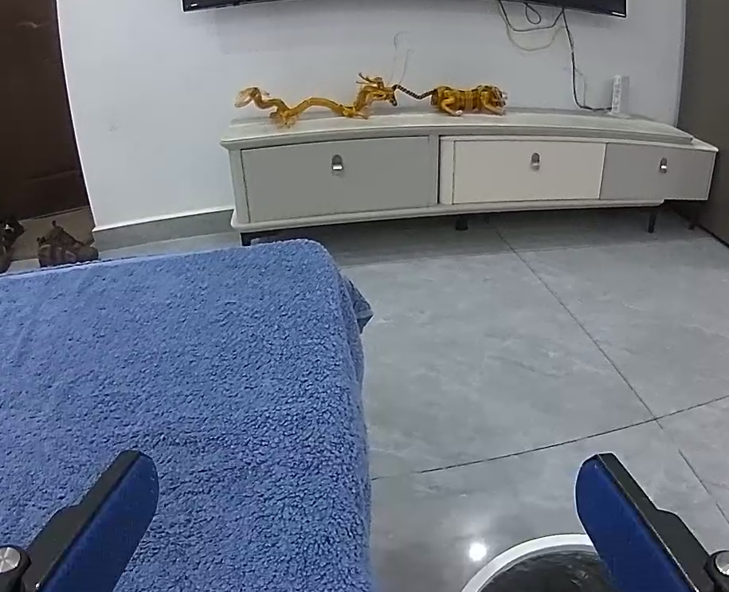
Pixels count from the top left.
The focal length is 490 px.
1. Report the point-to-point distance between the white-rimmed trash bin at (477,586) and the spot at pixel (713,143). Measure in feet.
about 6.4 feet
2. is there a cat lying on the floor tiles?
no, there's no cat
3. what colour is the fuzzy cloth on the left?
blue
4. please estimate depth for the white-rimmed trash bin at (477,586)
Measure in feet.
about 1.2 feet
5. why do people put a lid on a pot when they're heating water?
a lid keeps the heat in so the water boils faster.
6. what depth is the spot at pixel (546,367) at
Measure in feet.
about 3.4 feet
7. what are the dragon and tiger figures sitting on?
they're on top of a long, low cabinet with drawers against the wall.
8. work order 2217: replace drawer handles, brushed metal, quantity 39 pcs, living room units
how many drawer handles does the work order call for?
it calls for 39 pcs.
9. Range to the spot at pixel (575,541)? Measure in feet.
about 1.3 feet
